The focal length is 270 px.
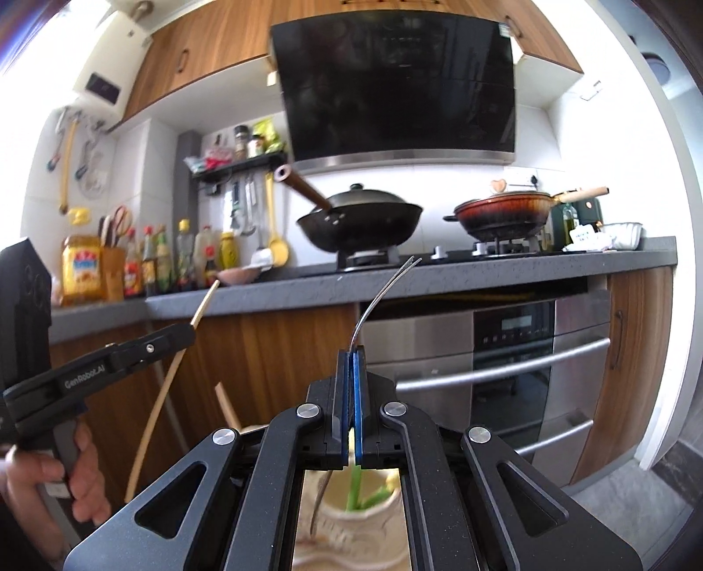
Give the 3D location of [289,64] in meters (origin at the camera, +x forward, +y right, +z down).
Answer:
(0.665, -0.211, -0.766)

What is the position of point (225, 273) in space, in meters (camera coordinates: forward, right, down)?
(0.860, -0.434, -0.058)

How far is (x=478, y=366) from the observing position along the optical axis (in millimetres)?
447

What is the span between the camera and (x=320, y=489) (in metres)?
0.187

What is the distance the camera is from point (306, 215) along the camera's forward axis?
2.159 feet

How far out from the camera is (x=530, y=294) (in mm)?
473

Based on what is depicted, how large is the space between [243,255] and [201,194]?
377mm

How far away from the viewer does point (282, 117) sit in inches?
36.60

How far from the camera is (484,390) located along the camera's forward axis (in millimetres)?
452

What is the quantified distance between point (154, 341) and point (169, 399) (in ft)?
1.760

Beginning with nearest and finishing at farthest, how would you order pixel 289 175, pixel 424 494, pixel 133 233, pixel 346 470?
pixel 424 494 → pixel 346 470 → pixel 289 175 → pixel 133 233

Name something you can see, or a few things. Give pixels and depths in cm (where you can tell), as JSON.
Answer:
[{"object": "red pan", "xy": [500, 215], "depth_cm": 61.8}, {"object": "cream holder", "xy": [352, 523], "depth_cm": 15.1}, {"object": "grey countertop", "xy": [285, 285], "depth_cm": 43.0}, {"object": "steel oven", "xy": [527, 360]}, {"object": "metal fork", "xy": [378, 294]}, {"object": "chopstick", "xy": [167, 387]}]

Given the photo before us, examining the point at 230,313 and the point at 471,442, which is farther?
the point at 230,313

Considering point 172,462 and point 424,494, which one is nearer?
point 424,494

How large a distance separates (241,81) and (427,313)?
1016 mm

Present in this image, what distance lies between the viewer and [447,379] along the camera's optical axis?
0.410 meters

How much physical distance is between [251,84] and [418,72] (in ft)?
2.016

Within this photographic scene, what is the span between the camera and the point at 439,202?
97.2 cm
